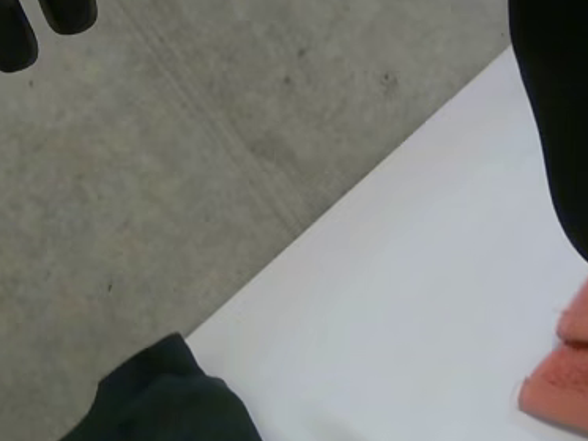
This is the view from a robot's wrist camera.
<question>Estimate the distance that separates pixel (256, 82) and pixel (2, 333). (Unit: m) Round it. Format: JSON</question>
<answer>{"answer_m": 0.39}</answer>
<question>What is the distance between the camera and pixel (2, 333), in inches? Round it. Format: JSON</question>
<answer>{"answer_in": 24}</answer>
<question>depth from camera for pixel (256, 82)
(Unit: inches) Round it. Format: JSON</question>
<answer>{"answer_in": 28}</answer>
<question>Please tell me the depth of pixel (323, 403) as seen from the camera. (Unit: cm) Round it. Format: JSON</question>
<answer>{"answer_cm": 41}</answer>
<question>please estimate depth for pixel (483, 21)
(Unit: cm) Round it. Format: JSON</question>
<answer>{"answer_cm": 84}</answer>
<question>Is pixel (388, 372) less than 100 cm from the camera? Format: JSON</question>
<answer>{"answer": true}</answer>
